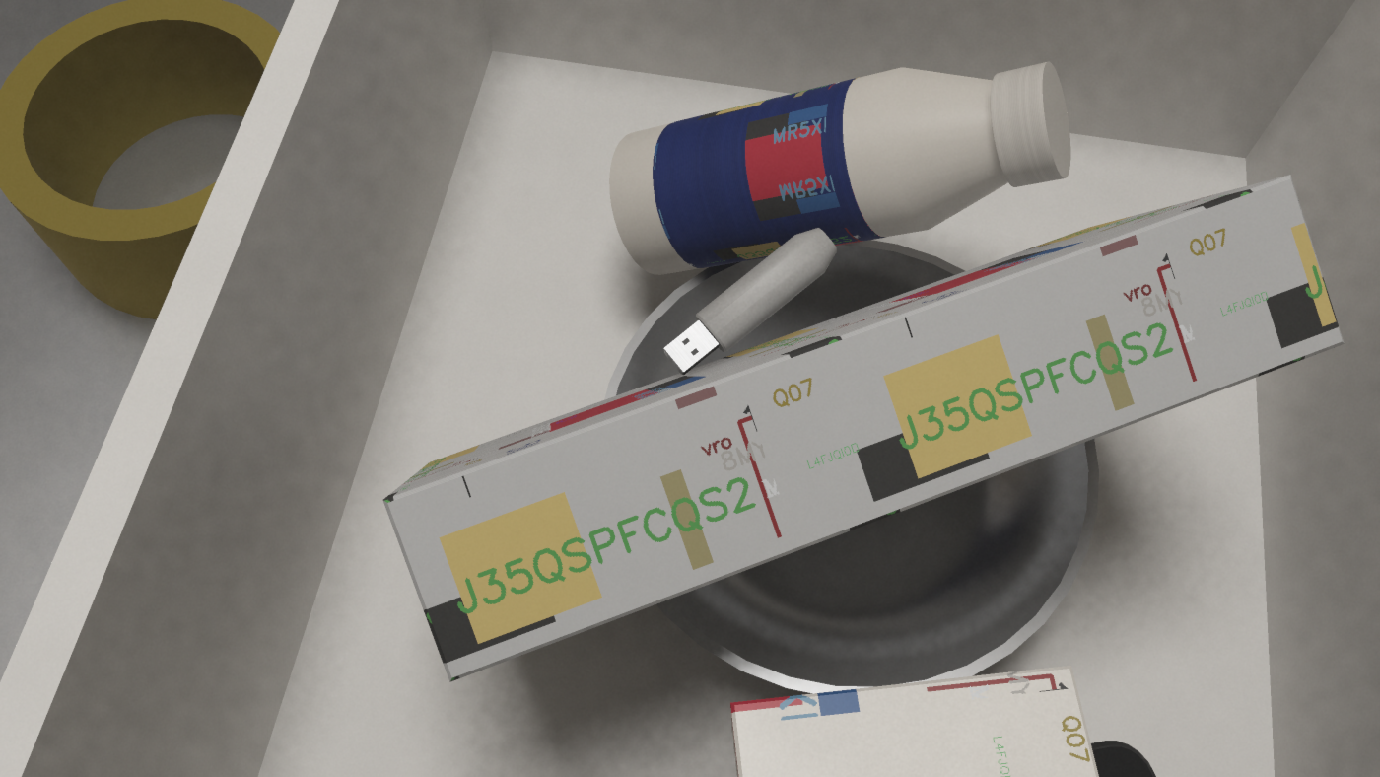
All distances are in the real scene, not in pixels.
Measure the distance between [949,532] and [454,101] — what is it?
0.220m

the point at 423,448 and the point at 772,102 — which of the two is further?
the point at 423,448

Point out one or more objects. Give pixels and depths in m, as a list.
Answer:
- plug (753, 299): 0.301 m
- box (855, 420): 0.235 m

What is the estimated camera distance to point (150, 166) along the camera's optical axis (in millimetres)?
421

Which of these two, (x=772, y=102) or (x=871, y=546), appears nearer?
(x=772, y=102)

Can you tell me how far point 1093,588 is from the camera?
353mm

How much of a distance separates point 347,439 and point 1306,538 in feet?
0.914

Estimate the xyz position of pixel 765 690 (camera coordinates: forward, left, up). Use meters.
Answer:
(0.338, -0.022, -0.086)

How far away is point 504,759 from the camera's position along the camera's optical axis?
32.9cm

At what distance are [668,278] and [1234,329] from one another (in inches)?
7.76

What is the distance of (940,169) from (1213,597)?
0.157 metres

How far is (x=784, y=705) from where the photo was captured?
0.251 m

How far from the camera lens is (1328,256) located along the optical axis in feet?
1.138

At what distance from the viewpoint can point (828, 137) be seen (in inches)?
12.29

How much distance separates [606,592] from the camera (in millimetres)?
230

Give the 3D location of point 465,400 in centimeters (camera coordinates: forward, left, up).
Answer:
(37.8, 7.2, -0.4)

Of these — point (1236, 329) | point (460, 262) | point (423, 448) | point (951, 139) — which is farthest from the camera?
point (460, 262)

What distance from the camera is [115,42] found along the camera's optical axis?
391 millimetres
